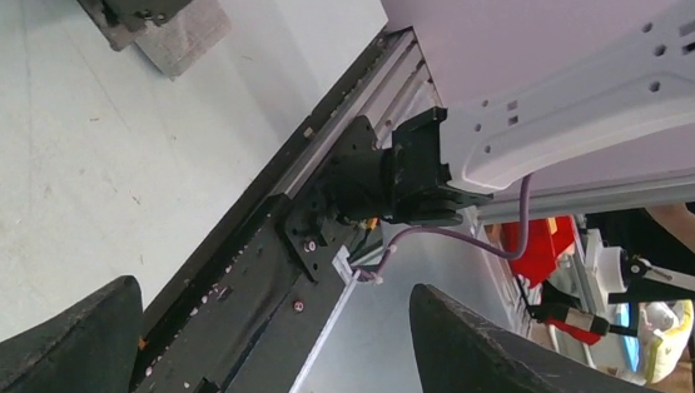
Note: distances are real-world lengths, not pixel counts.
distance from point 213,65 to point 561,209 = 57.2 cm
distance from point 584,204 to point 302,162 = 46.5 cm
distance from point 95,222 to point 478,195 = 28.4 cm
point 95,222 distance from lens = 31.7 cm
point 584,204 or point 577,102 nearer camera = point 577,102
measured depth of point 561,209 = 80.7 cm
